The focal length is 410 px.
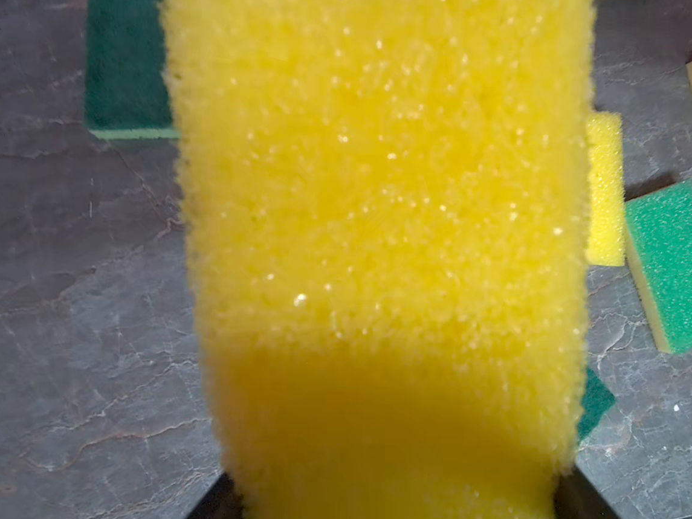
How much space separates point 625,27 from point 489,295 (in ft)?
1.297

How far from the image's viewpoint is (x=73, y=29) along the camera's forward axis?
1.012ft

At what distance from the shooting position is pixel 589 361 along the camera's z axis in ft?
1.004

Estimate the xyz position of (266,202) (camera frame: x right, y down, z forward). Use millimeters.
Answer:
(-11, -8, 62)

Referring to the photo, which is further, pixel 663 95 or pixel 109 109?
pixel 663 95

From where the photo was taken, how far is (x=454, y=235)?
0.060 m

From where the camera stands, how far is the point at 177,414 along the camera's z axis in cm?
30.0

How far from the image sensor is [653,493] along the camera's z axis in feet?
0.990

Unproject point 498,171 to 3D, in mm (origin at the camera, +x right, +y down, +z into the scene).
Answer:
(23, -12, 57)

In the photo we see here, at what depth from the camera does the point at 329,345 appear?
6.6 cm

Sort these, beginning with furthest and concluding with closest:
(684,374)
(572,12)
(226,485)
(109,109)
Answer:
(684,374) → (109,109) → (226,485) → (572,12)

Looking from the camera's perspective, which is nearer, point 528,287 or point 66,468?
point 528,287

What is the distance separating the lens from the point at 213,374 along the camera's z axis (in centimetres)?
7.1

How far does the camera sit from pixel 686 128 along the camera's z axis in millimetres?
315

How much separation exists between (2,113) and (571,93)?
372 mm

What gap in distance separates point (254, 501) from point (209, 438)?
24.5 centimetres

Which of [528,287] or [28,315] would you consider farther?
[28,315]

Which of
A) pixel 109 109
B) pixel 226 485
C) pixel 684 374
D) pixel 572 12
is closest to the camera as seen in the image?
pixel 572 12

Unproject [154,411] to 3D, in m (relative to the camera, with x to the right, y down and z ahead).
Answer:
(-0.124, 0.092, 0.299)

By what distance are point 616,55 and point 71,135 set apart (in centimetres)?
43.4

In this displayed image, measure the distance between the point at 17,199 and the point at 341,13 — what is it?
33.1cm

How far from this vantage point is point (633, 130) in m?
0.314

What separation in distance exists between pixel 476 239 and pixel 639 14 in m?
0.409
